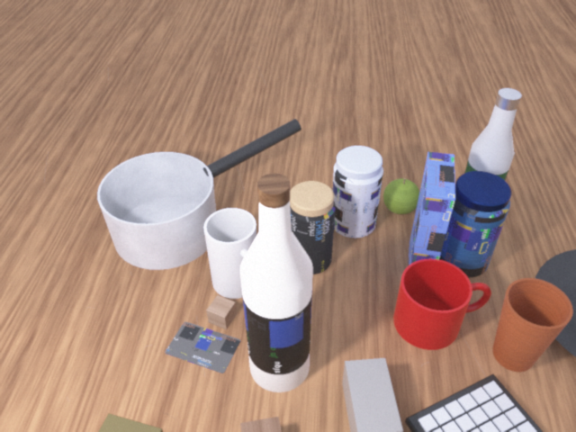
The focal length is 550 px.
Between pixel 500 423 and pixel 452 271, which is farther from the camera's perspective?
pixel 452 271

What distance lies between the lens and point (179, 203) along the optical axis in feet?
3.023

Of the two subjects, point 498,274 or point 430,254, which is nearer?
point 430,254

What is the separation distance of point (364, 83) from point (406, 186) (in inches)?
16.91

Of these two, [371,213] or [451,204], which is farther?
[371,213]

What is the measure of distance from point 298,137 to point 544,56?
67.9cm

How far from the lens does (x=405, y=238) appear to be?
0.864 metres

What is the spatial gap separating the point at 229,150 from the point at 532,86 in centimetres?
69.1

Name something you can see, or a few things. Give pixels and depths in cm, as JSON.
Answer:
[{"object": "jar", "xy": [476, 221], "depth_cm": 72.1}, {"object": "mug", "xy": [229, 252], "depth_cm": 71.3}, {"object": "card", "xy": [203, 346], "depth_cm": 71.8}]

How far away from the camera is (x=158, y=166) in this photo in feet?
2.919

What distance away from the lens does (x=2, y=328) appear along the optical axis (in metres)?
0.743

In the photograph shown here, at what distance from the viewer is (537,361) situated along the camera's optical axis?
2.295ft

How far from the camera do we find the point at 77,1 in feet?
5.170

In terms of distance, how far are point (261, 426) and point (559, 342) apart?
1.304 feet

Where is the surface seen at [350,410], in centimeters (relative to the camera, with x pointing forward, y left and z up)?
(62.3, -7.1, -22.3)

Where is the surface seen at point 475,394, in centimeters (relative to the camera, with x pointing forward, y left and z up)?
(64.8, -22.3, -21.2)

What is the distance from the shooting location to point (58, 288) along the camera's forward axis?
794 mm

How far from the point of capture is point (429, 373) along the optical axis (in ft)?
2.259
